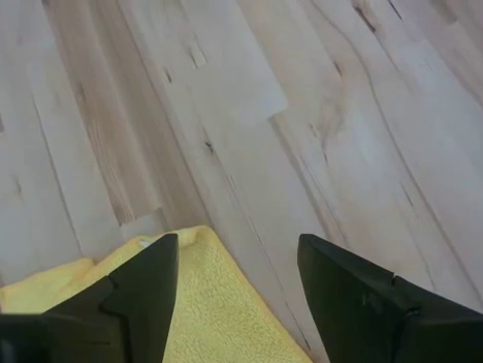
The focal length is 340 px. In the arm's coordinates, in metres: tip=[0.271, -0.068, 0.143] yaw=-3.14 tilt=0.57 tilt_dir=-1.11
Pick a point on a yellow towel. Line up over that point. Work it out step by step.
Yellow towel: at (229, 336)
Going straight down, the gripper lands at: (277, 241)
Gap right in the image: about -0.038 m
Gap up in the image: about -0.073 m
Image right, in the arm's axes = (cos(yaw), sin(yaw)) = (cos(-3.14), sin(-3.14)) = (-1.000, -0.002)
Image up, in the arm's axes = (-sin(yaw), cos(yaw)) = (0.002, -1.000)
Move = gap right * image right + gap up * image up = -0.038 * (-1.000, -0.002) + (-0.073) * (0.002, -1.000) = (0.038, 0.073) m
New position = tip + move = (0.271, -0.068) + (0.038, 0.073) = (0.309, 0.005) m
Length of the move = sqrt(0.038^2 + 0.073^2) = 0.082 m
Lined up before the move (within 0.02 m)? 0.082 >= 0.02, so no
